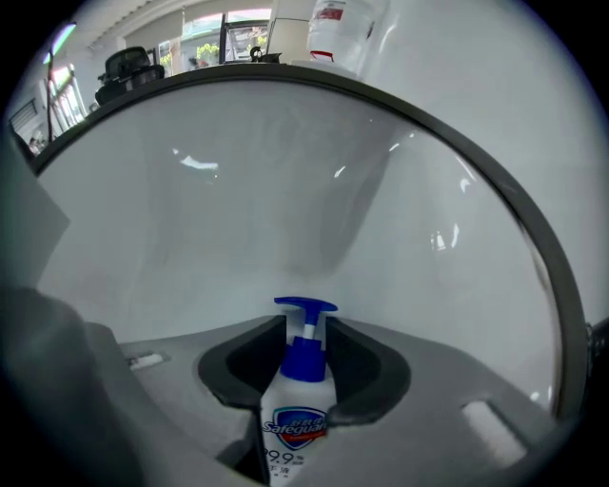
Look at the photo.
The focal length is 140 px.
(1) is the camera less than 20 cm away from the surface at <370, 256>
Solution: yes
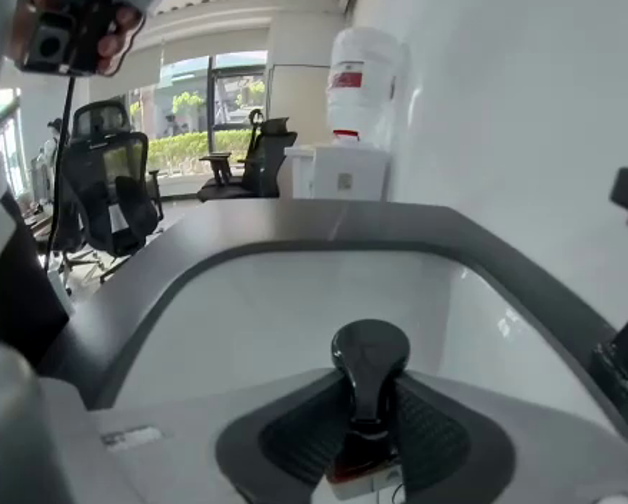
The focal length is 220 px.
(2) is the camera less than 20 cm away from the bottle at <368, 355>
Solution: yes
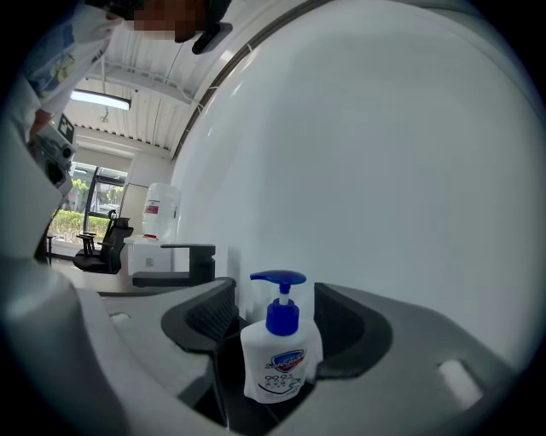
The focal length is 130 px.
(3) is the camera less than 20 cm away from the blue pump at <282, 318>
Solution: yes
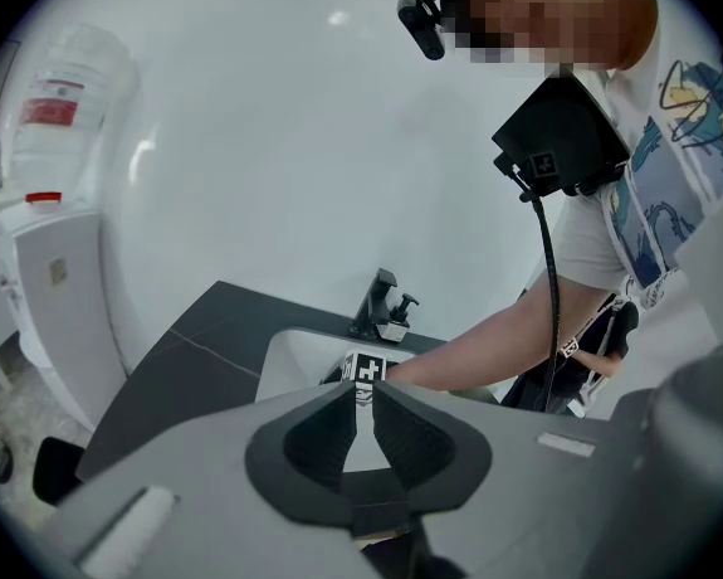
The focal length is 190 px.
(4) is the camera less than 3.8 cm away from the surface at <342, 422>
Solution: no
